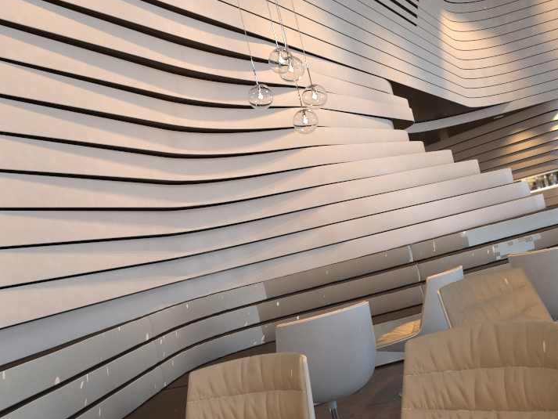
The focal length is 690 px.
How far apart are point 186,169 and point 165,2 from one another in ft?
3.98

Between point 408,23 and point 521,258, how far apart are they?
6459 millimetres

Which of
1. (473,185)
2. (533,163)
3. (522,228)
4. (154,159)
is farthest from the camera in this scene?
(533,163)

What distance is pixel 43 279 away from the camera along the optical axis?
11.4 feet

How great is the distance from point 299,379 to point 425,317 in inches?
84.3

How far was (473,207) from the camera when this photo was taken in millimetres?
7074

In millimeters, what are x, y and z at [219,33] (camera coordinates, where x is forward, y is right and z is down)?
(5298, -443, -1315)

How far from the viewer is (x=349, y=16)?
7.85m

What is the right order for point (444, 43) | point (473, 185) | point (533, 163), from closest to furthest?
point (473, 185) < point (444, 43) < point (533, 163)

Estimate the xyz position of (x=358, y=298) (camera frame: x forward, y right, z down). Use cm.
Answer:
(615, 71, 80)

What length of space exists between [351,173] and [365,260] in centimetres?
85

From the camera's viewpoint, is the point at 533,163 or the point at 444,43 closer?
the point at 444,43

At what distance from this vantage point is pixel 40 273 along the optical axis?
347 centimetres

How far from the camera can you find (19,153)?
136 inches

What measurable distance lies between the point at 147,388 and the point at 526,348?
3070 mm

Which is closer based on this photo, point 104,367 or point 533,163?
point 104,367

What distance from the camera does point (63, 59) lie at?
386cm

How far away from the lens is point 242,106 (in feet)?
18.8

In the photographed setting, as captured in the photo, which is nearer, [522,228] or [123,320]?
[123,320]

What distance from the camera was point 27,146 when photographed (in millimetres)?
3524

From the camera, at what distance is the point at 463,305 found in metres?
3.51

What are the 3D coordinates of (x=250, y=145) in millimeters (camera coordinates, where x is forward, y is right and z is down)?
(5815, -233, -531)

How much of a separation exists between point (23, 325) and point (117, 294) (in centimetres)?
87
